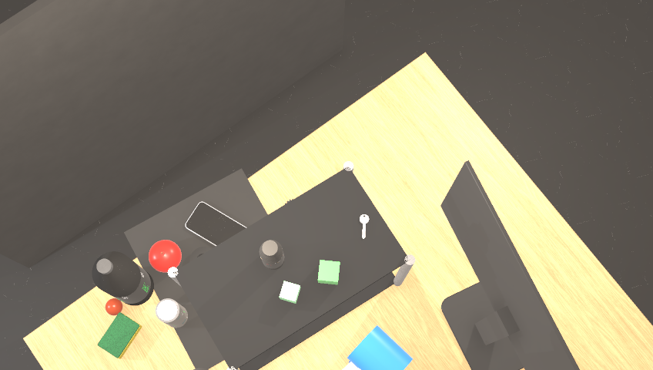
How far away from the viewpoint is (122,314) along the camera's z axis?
205.5cm

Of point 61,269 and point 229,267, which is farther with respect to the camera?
point 61,269

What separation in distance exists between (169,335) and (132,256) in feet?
2.43

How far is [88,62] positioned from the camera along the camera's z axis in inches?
75.96

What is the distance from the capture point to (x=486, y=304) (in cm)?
208.6

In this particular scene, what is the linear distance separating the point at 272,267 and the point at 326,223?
0.15m

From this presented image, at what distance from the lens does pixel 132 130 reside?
2385 mm

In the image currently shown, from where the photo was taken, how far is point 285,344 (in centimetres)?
205.8

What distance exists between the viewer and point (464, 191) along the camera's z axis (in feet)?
5.74

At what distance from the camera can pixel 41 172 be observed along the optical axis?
2237mm

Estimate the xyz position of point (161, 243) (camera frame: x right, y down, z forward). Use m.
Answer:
(-0.383, 0.137, 2.062)

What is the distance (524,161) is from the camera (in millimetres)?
2845

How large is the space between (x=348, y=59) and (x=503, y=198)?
959 millimetres

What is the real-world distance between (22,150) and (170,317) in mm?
535

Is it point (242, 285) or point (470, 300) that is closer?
point (242, 285)

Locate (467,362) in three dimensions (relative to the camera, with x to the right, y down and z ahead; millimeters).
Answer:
(327, 411, 2059)

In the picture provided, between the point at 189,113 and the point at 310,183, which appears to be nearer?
the point at 310,183
